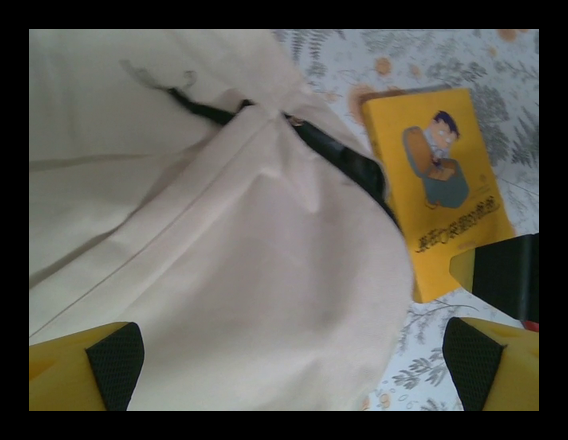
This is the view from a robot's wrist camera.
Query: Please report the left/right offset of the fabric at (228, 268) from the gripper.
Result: left by 4.1 cm
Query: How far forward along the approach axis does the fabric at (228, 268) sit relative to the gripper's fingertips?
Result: 10.3 cm
